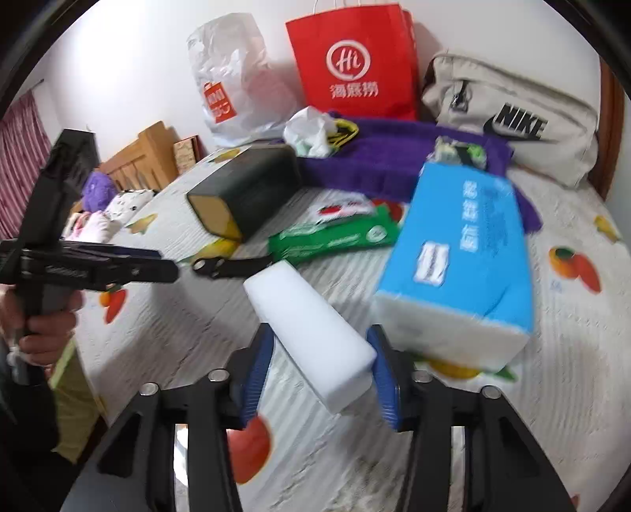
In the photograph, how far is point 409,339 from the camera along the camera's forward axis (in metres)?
0.13

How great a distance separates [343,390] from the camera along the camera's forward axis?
96mm

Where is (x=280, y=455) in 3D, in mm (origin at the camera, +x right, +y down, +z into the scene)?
(-24, 111, 111)

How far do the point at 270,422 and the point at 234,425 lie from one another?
7.9cm

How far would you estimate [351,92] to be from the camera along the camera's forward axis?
378mm

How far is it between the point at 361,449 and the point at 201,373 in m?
0.12

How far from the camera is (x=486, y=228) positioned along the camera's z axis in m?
0.12

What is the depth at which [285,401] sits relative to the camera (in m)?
0.14

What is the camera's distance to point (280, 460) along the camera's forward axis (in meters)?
0.11

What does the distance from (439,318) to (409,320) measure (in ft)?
0.06

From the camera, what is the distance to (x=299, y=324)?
0.370 feet

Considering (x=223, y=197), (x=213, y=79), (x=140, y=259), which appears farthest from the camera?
(x=213, y=79)

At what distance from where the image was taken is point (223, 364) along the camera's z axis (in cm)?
15.9

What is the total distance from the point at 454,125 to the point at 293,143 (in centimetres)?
27.4

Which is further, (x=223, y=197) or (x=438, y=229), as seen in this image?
(x=223, y=197)

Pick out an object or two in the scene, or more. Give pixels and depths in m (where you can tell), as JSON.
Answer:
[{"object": "white rectangular foam sponge block", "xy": [312, 331], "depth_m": 0.109}, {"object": "blue soft tissue pack", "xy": [462, 256], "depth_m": 0.113}, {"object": "tabletop", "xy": [564, 355]}]

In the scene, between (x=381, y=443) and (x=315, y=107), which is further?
(x=315, y=107)

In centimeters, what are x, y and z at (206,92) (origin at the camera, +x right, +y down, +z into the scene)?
(-25.5, -39.0, 39.1)
